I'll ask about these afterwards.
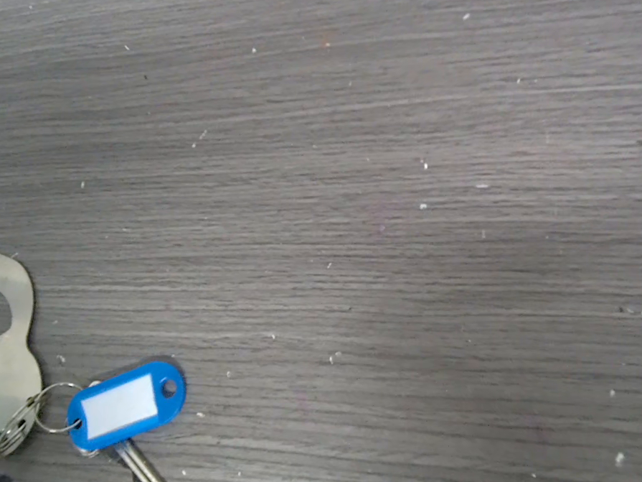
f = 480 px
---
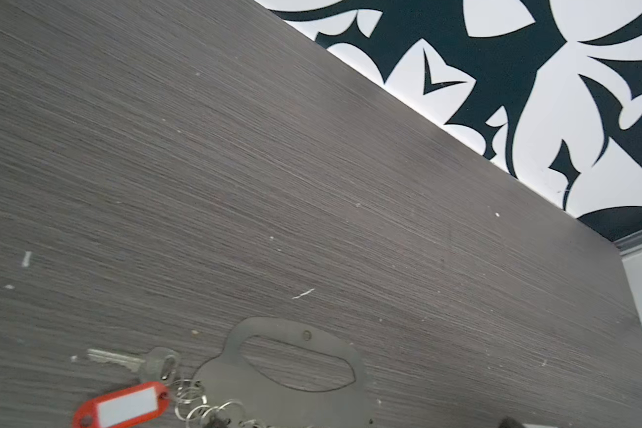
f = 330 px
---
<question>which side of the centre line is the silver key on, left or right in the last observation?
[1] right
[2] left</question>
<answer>2</answer>
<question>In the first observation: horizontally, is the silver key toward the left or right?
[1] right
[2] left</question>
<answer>2</answer>
